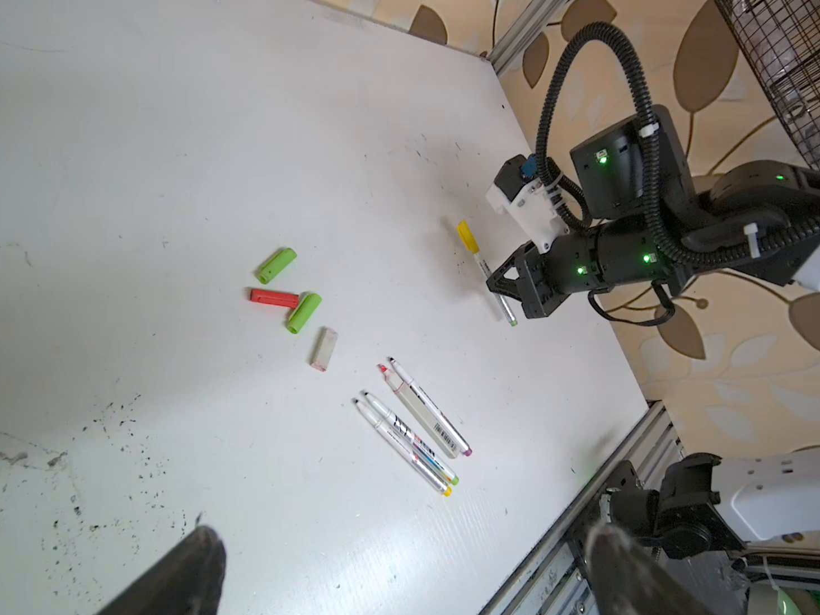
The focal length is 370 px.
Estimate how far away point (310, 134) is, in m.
0.416
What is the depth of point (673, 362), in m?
0.669
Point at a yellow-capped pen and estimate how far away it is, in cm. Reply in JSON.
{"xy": [481, 263], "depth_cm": 50.7}
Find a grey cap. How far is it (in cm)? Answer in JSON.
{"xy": [324, 347], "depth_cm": 34.1}
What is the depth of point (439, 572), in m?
0.339
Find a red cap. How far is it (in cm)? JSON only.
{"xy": [273, 297], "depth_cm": 32.4}
